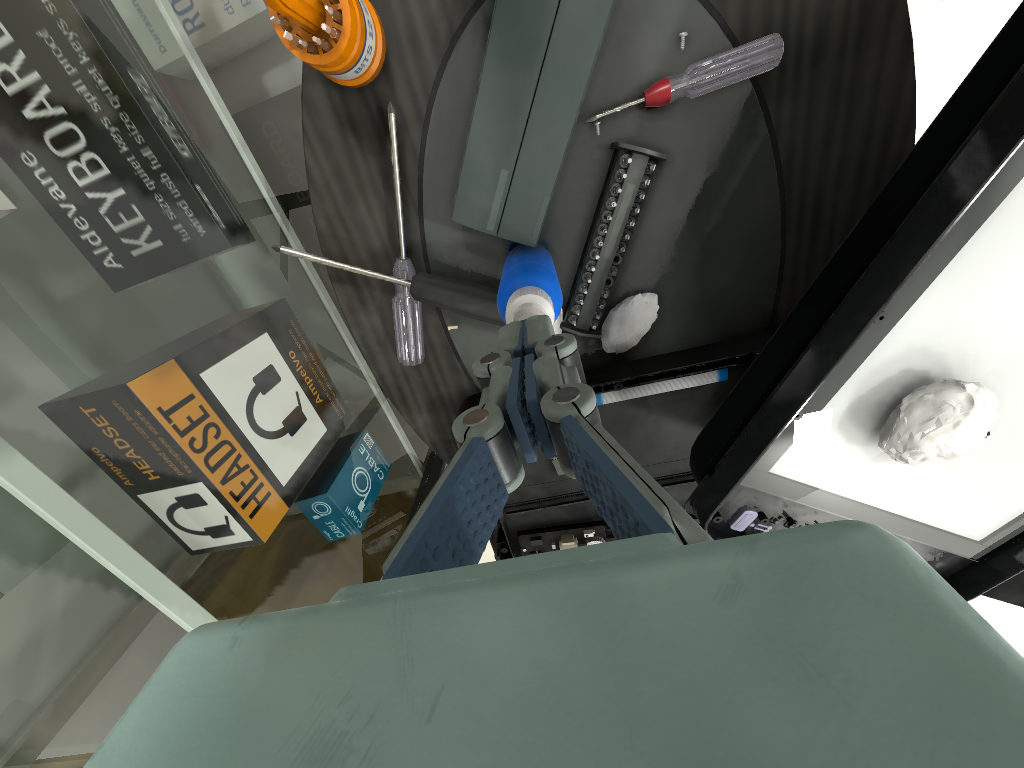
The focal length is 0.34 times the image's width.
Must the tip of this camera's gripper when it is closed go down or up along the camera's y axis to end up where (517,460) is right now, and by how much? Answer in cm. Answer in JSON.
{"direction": "down", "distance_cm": 3.6}

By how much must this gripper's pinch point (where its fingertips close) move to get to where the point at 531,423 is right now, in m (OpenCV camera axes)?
(-0.002, 0.025, -0.041)

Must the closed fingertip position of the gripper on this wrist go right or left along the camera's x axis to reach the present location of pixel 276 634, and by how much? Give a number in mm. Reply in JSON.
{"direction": "left", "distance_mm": 39}

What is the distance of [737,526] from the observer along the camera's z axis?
289mm

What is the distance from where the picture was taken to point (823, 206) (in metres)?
0.298

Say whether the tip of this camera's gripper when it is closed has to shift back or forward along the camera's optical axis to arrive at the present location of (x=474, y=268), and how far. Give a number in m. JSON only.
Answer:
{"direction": "forward", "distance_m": 0.160}

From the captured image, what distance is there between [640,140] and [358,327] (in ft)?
0.926

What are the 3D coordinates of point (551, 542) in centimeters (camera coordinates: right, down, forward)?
(4.9, 19.7, 47.4)

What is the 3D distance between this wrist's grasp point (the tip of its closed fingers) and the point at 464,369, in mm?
216

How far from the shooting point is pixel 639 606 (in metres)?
0.039

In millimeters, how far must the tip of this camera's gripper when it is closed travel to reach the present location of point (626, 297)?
203

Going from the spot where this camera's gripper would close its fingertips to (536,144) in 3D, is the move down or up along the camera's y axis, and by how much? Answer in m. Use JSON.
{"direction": "up", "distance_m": 0.146}

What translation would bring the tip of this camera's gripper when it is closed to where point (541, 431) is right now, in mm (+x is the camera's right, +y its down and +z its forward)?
(1, 27, -49)

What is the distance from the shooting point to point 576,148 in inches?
11.19

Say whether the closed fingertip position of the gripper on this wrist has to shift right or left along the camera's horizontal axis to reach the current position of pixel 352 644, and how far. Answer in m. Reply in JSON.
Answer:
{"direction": "left", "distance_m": 0.027}

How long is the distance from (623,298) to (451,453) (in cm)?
24.7

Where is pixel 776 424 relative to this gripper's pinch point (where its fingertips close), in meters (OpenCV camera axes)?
(0.153, 0.036, 0.063)

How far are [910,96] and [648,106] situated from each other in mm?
181

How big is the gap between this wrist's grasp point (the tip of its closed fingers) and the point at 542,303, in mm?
52

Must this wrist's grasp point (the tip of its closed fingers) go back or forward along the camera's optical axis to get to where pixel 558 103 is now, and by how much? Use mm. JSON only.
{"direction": "forward", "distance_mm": 71}
